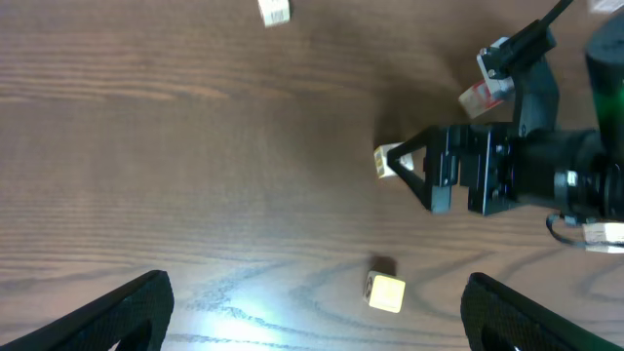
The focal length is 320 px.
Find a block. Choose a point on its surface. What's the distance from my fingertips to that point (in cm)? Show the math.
Where the fingertips would meet: at (311, 288), depth ≈ 9.5 cm
Block: at (384, 291), depth ≈ 30.4 cm
Ahead = object depth - fingertip depth = 30.4 - 9.5 = 20.9 cm
Right of the fingertips ≈ 6.9 cm
Down from the fingertips ≈ 7.7 cm
Distance = √(ahead² + right² + down²) = √(20.9² + 6.9² + 7.7²) = 23.3 cm
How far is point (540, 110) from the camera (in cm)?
22.3
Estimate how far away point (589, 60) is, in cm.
14.6
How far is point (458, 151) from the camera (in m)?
0.230
